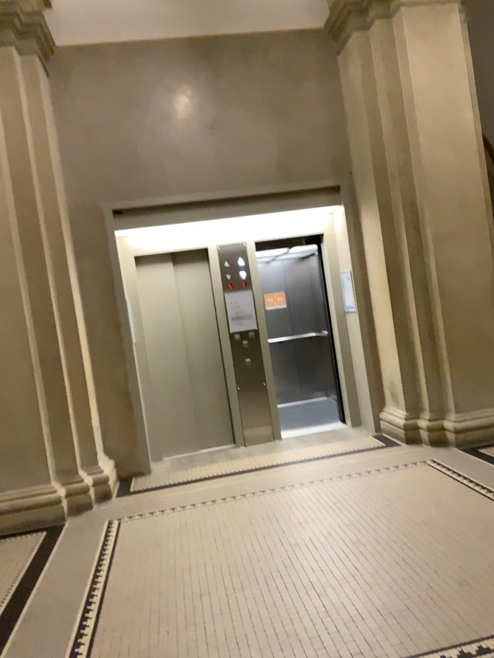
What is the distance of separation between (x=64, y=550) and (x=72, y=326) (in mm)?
1908

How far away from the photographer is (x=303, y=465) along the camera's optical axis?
488cm

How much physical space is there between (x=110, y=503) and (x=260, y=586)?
195 centimetres

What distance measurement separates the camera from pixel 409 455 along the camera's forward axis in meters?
4.62

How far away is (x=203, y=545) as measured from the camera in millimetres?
3504

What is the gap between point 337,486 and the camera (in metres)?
4.25

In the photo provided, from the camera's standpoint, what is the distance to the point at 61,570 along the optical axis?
11.1ft

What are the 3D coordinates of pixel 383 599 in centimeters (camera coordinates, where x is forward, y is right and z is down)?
(260, 65, 132)

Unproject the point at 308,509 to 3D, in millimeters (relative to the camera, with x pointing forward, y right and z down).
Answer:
(3855, 442, 1317)

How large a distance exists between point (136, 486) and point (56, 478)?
70 cm

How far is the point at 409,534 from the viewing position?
3250mm

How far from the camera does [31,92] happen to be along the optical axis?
472 cm

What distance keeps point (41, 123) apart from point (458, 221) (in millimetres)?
3785

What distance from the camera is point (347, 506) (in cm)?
381

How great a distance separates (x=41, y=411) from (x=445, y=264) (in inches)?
147

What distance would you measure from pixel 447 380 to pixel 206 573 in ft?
9.46

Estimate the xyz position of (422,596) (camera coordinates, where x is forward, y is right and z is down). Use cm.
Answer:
(259, 83, 130)

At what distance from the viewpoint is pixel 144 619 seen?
266 centimetres
